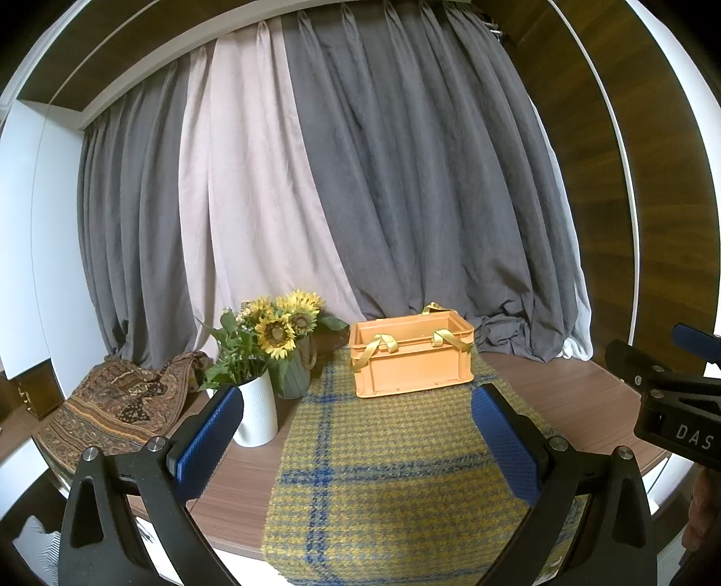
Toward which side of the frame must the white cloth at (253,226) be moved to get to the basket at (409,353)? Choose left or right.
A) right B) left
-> A
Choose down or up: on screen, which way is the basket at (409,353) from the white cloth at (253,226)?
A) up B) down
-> B
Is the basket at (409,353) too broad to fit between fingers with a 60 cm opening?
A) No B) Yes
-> A
